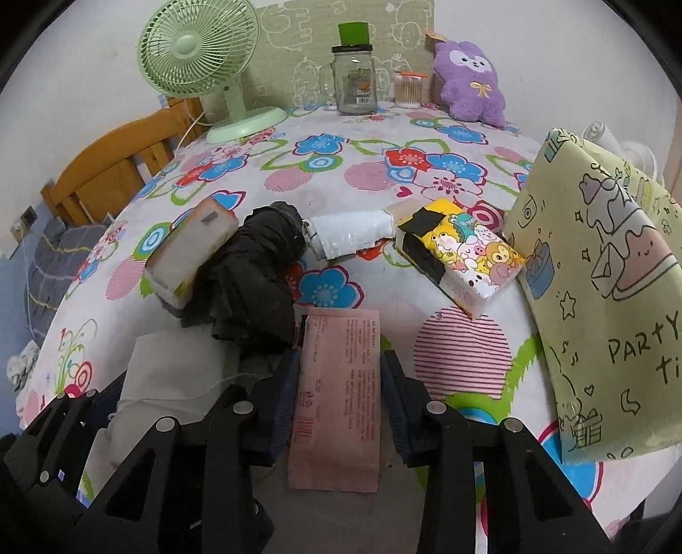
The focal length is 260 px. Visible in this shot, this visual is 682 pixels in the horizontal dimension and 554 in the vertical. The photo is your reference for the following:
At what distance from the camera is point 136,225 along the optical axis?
9.90 inches

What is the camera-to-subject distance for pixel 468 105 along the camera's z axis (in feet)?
1.12

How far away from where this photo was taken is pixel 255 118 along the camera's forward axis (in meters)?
0.39

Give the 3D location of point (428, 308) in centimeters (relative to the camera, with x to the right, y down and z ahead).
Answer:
(5.1, 0.9, 14.4)

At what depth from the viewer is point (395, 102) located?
43.8 cm

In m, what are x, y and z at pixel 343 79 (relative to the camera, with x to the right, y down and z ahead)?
(0.008, -0.362, 0.338)

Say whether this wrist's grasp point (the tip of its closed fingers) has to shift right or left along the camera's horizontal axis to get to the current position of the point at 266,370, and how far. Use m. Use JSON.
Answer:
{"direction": "left", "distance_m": 0.039}

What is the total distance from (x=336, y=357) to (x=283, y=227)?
0.263 feet

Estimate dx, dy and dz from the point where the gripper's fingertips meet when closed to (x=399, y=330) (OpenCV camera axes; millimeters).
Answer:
(31, -16, 8)

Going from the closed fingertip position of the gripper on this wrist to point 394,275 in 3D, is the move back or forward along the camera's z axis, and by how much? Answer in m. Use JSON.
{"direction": "forward", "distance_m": 0.032}

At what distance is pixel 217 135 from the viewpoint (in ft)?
1.28

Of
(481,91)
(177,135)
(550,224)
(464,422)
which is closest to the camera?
(464,422)

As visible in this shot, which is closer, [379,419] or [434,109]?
[379,419]

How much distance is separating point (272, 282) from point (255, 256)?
0.02m

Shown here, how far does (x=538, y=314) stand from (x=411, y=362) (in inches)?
3.19

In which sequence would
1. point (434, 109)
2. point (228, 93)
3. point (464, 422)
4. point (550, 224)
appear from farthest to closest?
1. point (434, 109)
2. point (228, 93)
3. point (550, 224)
4. point (464, 422)

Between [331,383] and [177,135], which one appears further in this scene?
[177,135]

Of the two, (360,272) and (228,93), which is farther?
(228,93)

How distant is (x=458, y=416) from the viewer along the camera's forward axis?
7.0 centimetres

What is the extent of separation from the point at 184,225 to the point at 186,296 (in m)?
0.04

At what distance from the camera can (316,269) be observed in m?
0.17

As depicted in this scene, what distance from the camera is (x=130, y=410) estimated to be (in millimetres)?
86

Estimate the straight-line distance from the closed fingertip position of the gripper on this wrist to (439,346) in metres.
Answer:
0.05

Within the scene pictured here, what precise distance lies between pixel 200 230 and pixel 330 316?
79 mm

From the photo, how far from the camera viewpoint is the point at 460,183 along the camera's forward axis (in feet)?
0.73

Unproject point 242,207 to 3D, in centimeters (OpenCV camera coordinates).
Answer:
(-9.2, -8.1, 22.9)

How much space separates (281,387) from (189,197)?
0.28 m
